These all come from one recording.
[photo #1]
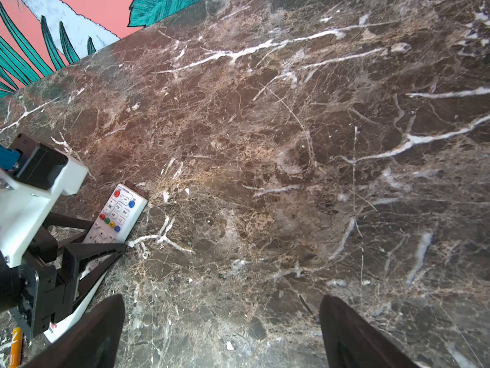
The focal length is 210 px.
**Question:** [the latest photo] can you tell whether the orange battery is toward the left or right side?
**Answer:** Left

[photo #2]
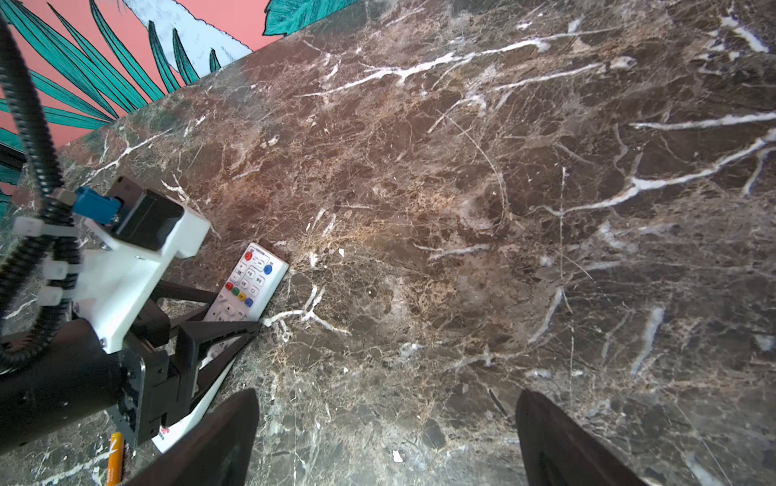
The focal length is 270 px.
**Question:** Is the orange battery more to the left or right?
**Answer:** Left

